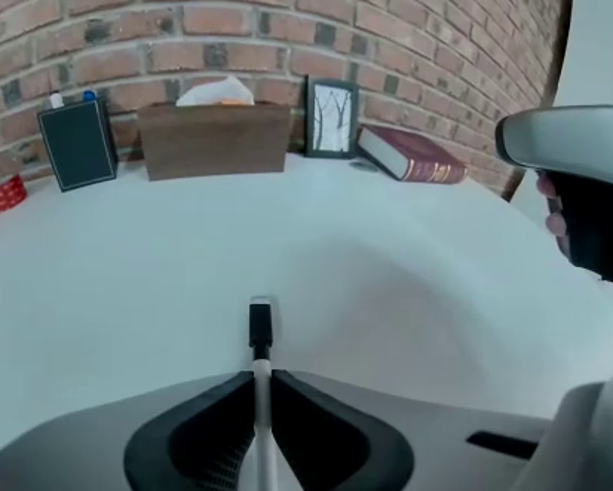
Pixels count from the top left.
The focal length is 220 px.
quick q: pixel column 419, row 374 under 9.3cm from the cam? No
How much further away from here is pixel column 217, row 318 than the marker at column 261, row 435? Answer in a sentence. Pixel column 217, row 318 is farther by 5.1cm.
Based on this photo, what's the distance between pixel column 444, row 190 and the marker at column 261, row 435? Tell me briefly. Just about 53.3cm.
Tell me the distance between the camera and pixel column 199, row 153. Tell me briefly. Approximately 27.3cm.
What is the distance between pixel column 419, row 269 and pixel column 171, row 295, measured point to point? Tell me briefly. About 23.5cm, straight-line.
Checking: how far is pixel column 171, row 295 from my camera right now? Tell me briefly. Maybe 14.3cm.
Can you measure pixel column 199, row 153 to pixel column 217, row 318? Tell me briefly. Estimated: 23.7cm.
